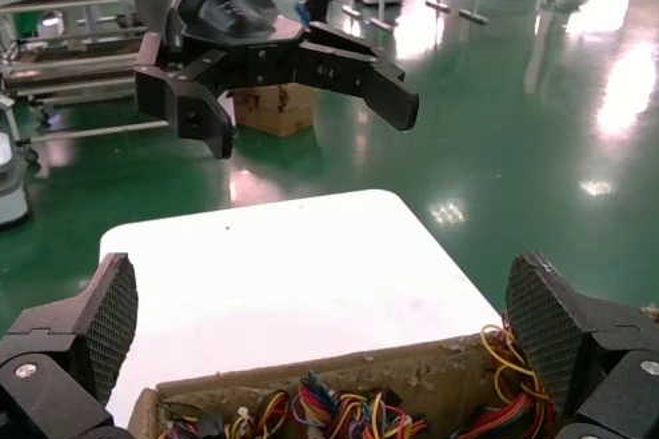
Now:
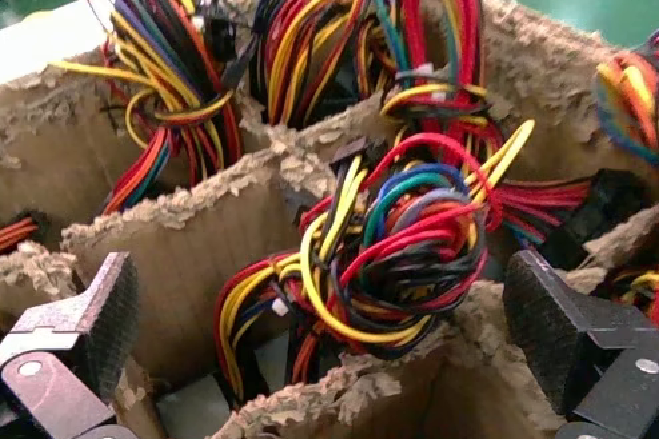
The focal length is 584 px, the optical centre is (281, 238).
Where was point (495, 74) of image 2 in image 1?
out of view
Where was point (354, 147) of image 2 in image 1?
out of view
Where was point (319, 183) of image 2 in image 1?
out of view
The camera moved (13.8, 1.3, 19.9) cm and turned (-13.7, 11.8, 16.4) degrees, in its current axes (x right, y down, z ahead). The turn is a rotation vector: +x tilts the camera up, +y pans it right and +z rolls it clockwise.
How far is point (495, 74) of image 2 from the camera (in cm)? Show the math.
Match in image 1: out of view, so can't triangulate
Estimated depth ≈ 24.4 cm
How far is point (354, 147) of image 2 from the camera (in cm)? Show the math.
Match in image 1: out of view, so can't triangulate
Estimated depth ≈ 22.4 cm
